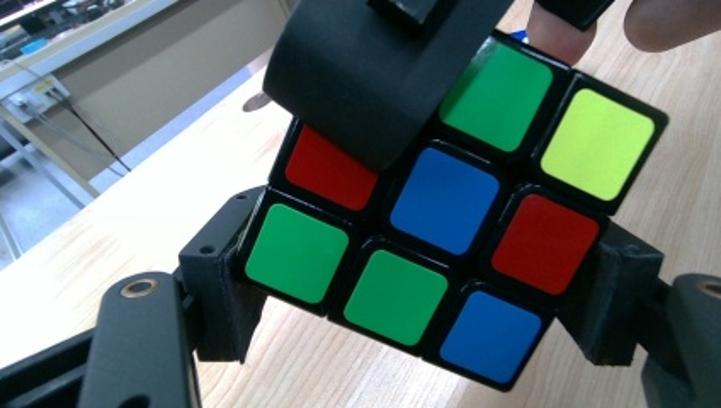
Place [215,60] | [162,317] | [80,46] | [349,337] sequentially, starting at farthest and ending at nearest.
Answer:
[215,60], [80,46], [349,337], [162,317]

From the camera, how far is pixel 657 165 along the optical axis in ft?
0.680

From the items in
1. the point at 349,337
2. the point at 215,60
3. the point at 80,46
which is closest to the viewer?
the point at 349,337

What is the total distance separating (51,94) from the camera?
1206 millimetres

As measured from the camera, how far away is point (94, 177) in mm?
1367

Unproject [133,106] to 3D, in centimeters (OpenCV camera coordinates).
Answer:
(-86.8, -37.6, 140.4)

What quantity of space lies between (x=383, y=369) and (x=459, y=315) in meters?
0.120

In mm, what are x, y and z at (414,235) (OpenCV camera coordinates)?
(10, 6, 72)

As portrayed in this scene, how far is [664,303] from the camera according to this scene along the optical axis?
70mm

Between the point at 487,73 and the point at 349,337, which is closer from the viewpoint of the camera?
the point at 487,73

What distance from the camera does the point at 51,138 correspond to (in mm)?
1239

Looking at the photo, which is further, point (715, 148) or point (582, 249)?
point (715, 148)

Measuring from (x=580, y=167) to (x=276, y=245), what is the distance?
0.060 m

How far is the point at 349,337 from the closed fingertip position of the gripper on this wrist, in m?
0.111

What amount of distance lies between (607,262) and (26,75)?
5.222ft

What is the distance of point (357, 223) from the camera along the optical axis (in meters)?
0.072

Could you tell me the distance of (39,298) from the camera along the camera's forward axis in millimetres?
324

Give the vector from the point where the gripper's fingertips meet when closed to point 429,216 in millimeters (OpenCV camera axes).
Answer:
(3, 0, -41)

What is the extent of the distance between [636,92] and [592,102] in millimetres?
247

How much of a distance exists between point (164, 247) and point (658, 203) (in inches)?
13.73

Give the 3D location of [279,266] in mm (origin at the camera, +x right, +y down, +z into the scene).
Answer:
(-16, 12, 75)

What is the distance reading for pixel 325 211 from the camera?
0.072 m

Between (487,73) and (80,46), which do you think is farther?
(80,46)

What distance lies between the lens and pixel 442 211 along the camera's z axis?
70 mm

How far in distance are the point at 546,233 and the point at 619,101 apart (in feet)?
0.088

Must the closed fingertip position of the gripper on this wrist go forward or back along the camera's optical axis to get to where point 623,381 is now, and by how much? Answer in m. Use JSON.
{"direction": "forward", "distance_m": 0.032}

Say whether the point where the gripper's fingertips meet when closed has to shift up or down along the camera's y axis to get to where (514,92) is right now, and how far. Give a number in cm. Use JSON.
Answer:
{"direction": "up", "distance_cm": 2.2}
